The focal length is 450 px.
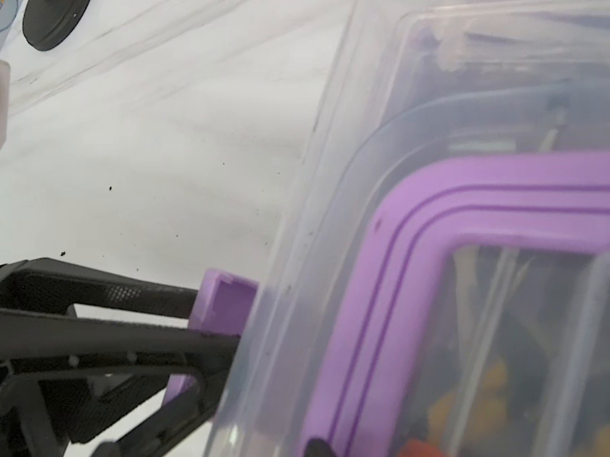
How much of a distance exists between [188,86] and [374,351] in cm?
28.4

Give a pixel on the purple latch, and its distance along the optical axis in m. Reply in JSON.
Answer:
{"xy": [220, 296], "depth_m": 0.155}

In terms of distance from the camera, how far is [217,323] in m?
0.155

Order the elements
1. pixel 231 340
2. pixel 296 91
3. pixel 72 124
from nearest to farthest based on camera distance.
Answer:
pixel 231 340 → pixel 296 91 → pixel 72 124

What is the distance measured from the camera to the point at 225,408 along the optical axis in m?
0.116

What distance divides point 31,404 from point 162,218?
0.208 metres

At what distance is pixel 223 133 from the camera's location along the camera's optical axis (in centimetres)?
30.7

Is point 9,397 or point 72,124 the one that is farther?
point 72,124

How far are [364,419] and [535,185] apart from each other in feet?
0.184

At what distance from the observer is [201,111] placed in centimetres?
32.1

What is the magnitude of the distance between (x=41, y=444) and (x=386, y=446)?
3.53 inches

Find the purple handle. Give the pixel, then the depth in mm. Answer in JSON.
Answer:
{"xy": [523, 196], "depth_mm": 101}

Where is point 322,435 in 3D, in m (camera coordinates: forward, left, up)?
(0.102, -0.003, -0.042)

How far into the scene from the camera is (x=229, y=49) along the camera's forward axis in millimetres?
327

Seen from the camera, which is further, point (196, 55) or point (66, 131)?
point (66, 131)

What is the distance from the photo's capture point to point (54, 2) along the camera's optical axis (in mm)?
444

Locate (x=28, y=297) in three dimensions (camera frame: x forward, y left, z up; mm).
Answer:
(145, 99, -23)

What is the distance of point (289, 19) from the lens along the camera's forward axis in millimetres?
309

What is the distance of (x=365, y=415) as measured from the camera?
0.332ft
